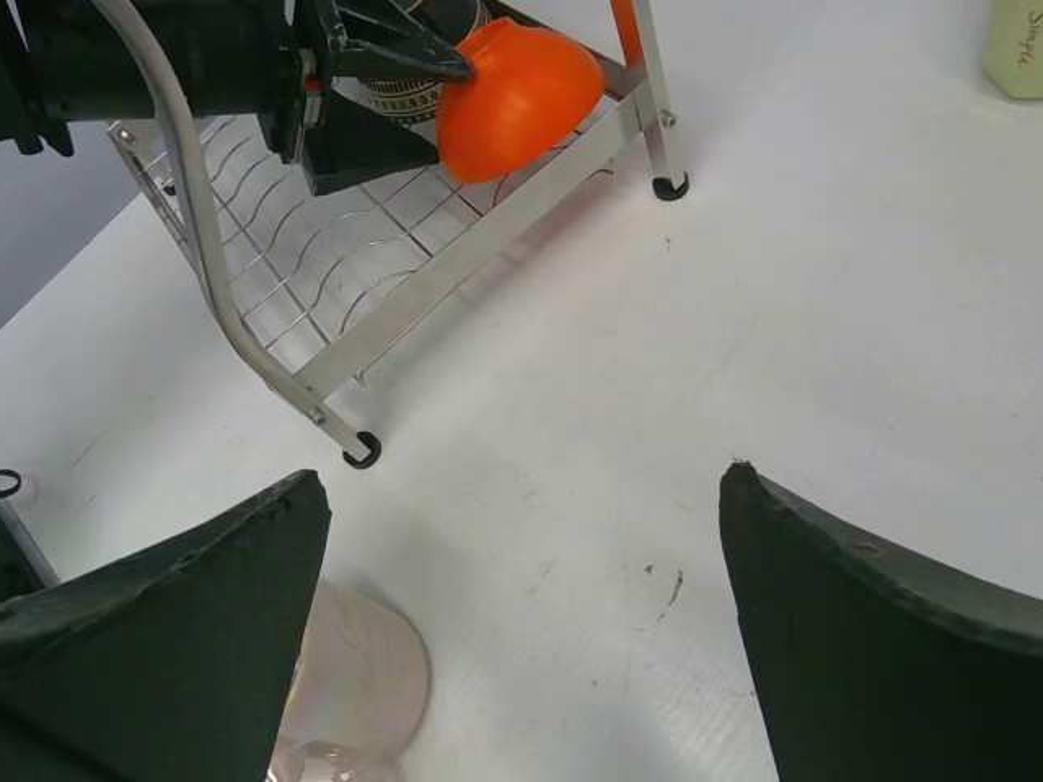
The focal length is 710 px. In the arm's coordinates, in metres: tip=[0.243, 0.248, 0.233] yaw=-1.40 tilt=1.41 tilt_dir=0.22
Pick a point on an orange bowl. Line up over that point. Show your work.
Orange bowl: pixel (509, 113)
Spot straight below the gripper: (668, 657)
Error right in the image ≈ -0.044 m
Error up in the image ≈ 0.272 m
Image right, in the arm's axes = (cos(yaw), sin(yaw)) = (cos(-1.40), sin(-1.40)) = (0.170, -0.985)
Image up, in the arm's axes = (-sin(yaw), cos(yaw)) = (0.985, 0.170)
Move = error right · image right + error up · image up = -0.044 · (0.170, -0.985) + 0.272 · (0.985, 0.170) = (0.260, 0.090) m
New position = tip + move = (0.243, 0.248) + (0.260, 0.090) = (0.503, 0.338) m
Distance to move = √(0.260² + 0.090²) = 0.275 m
Lined up before the move (within 0.02 m)? 0.275 ≥ 0.02, so no
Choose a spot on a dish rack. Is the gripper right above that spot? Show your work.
Dish rack: pixel (346, 261)
Spot straight below the gripper: (668, 657)
Error right in the image ≈ -0.176 m
Error up in the image ≈ 0.246 m
Image right, in the arm's axes = (cos(yaw), sin(yaw)) = (cos(-1.40), sin(-1.40)) = (0.170, -0.985)
Image up, in the arm's axes = (-sin(yaw), cos(yaw)) = (0.985, 0.170)
Move = error right · image right + error up · image up = -0.176 · (0.170, -0.985) + 0.246 · (0.985, 0.170) = (0.212, 0.215) m
New position = tip + move = (0.243, 0.248) + (0.212, 0.215) = (0.455, 0.463) m
Distance to move = √(0.212² + 0.215²) = 0.302 m
Lined up (within 0.02 m)? 0.302 ≥ 0.02, so no
